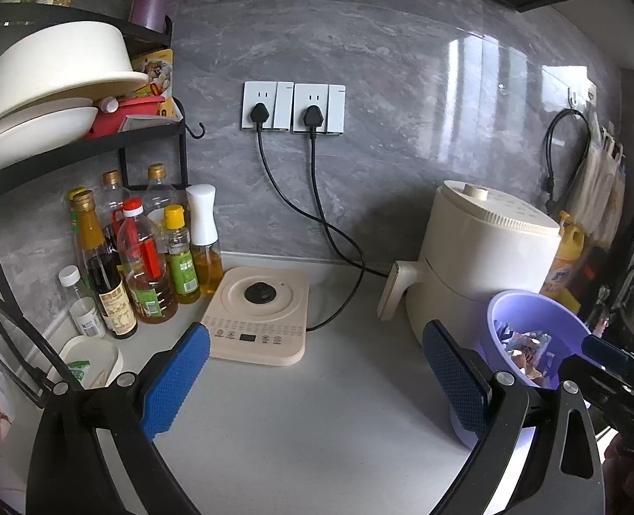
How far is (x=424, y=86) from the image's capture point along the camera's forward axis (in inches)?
14.73

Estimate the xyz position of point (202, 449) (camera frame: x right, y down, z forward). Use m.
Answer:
(-0.135, 0.231, 0.237)

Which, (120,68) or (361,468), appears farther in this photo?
(361,468)

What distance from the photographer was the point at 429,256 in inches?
15.53

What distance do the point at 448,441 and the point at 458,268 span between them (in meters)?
0.237

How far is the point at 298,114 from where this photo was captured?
401 mm

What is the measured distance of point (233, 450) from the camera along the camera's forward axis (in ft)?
0.805

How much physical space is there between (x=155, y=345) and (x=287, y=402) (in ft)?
0.765

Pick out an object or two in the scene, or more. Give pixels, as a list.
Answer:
- black dish rack [75,144]

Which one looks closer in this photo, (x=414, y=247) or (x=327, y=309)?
(x=327, y=309)

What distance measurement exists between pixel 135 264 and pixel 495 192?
627 mm

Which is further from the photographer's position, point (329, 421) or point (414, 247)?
point (414, 247)

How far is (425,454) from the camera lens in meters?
0.248

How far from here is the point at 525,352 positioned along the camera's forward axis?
0.248 meters

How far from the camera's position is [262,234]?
522 mm

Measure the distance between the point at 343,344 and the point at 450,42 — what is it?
22.60 inches

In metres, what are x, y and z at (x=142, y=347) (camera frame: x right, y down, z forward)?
(-0.284, 0.149, 0.353)

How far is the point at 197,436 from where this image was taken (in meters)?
0.252
